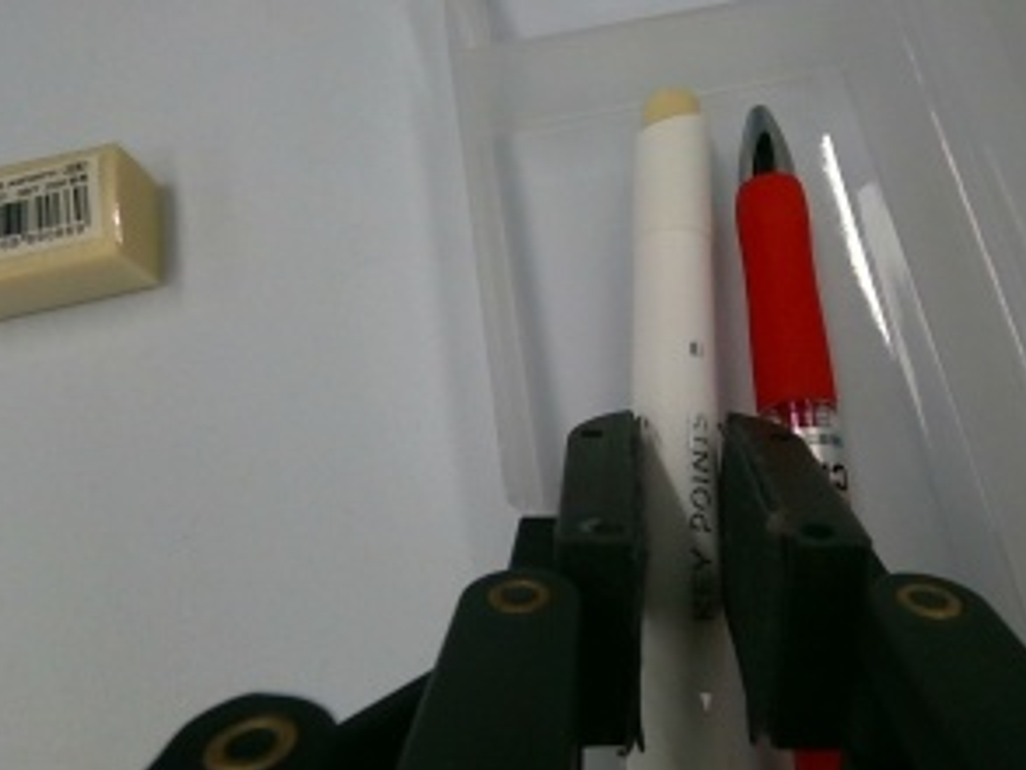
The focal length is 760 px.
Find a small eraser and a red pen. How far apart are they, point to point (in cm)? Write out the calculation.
Small eraser: at (43, 225), depth ≈ 12.6 cm
Red pen: at (789, 341), depth ≈ 11.1 cm
Difference in the image plane ≈ 12.2 cm
Depth difference = 12.6 − 11.1 = 1.5 cm
Total distance = √(difference in the image plane² + depth difference²) = √(12.2² + 1.5²) = 12.3 cm
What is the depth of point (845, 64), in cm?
14.0
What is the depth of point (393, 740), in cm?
6.3
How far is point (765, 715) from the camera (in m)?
0.073
